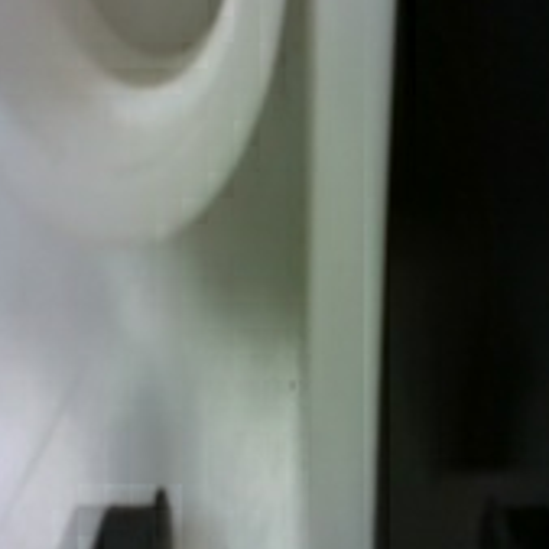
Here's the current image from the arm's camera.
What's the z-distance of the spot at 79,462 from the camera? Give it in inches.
Approx. 3 inches

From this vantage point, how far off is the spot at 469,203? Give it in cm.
Approx. 8 centimetres

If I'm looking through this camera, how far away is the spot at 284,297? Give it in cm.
Approx. 8 centimetres

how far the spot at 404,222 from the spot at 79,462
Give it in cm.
Approx. 6 centimetres

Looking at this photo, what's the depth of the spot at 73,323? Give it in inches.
Approx. 3 inches

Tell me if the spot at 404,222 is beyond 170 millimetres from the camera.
No

